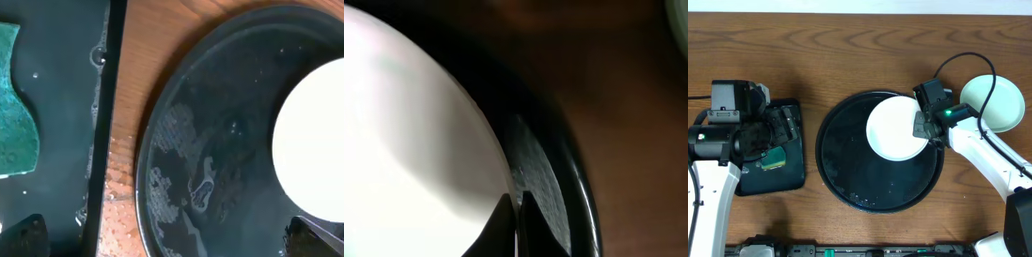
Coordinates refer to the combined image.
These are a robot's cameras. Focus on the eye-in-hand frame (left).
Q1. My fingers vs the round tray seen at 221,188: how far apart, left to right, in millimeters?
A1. Looks like 59 mm right.

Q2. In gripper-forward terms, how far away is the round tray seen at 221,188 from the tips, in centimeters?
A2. The round tray seen at 221,188 is 19.4 cm ahead.

